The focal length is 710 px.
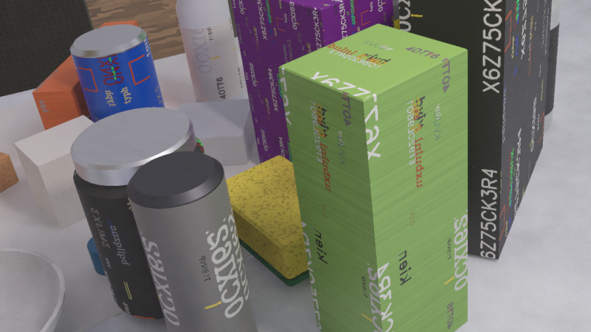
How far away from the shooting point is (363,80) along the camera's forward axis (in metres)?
0.34

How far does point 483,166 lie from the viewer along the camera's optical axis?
1.500ft

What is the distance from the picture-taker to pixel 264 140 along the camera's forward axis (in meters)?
0.61

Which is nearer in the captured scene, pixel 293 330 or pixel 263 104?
pixel 293 330

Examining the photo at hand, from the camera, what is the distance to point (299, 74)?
0.35m

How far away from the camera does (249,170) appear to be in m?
0.56

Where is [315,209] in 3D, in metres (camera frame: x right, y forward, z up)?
(0.011, 0.395, -0.024)

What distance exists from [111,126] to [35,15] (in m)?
1.79

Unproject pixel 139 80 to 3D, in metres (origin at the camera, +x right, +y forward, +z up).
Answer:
(-0.133, 0.611, 0.074)

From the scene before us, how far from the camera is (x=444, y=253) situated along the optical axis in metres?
0.40

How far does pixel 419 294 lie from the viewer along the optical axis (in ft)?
1.32

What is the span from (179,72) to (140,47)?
240mm

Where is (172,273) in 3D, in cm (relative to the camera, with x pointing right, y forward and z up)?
(-6.7, 38.9, -5.8)

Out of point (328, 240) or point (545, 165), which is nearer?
point (328, 240)

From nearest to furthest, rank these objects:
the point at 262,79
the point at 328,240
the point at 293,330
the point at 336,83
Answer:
the point at 336,83 < the point at 328,240 < the point at 293,330 < the point at 262,79

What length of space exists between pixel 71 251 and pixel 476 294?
1.015 ft

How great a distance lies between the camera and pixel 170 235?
0.38 meters

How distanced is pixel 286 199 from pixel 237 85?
0.783 feet

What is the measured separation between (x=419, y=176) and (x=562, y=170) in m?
0.26

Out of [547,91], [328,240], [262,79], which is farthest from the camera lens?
[547,91]

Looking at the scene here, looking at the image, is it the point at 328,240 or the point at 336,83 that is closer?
the point at 336,83

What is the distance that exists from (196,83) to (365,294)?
1.285 ft

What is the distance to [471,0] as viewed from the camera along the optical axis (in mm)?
403
